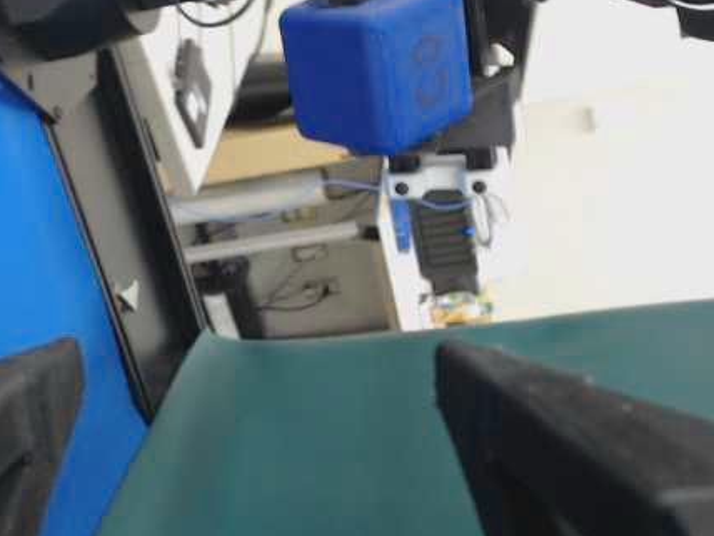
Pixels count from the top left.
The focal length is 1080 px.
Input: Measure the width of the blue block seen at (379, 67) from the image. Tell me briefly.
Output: To fit around the blue block seen at (379, 67), the fingers should spread 5.2 centimeters.
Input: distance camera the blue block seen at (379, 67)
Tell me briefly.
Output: The blue block seen at (379, 67) appears at a camera distance of 29.4 centimeters.
